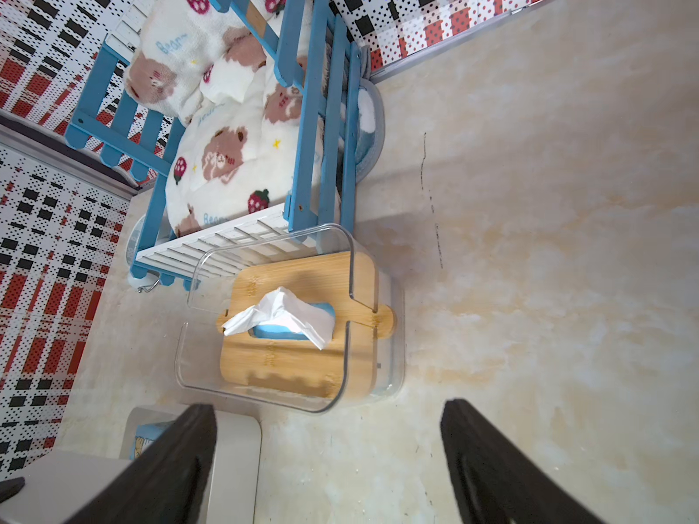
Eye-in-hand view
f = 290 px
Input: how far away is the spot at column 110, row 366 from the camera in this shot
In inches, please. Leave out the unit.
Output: 20.9
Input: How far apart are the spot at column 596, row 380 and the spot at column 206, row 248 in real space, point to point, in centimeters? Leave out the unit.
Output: 36.7
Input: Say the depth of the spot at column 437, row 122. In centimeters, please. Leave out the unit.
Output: 32.8
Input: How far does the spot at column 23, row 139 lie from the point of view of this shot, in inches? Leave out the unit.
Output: 22.5
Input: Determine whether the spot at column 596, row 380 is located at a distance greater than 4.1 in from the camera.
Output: yes
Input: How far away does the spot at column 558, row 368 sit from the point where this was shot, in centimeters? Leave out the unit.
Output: 22.0
